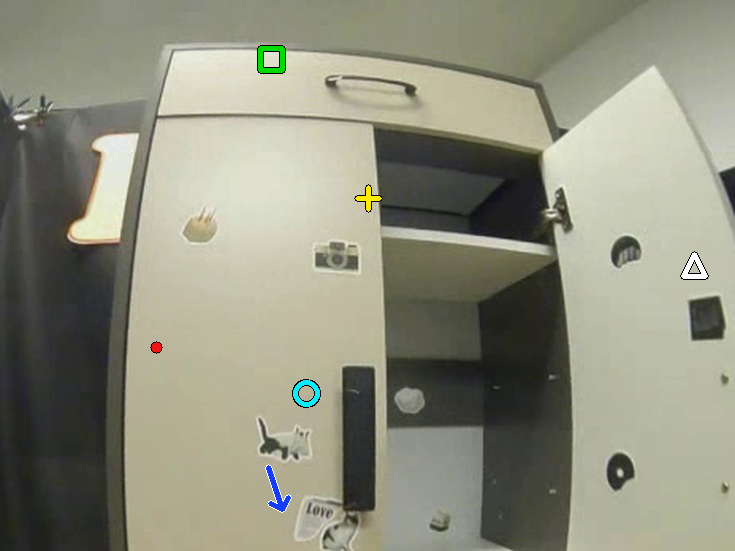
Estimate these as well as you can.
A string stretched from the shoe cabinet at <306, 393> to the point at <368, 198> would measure 10 inches.
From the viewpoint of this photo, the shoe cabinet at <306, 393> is 18 inches away.
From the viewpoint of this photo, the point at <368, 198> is 22 inches away.
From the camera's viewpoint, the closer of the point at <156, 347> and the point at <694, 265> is the point at <694, 265>.
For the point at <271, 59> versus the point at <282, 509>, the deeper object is the point at <271, 59>.
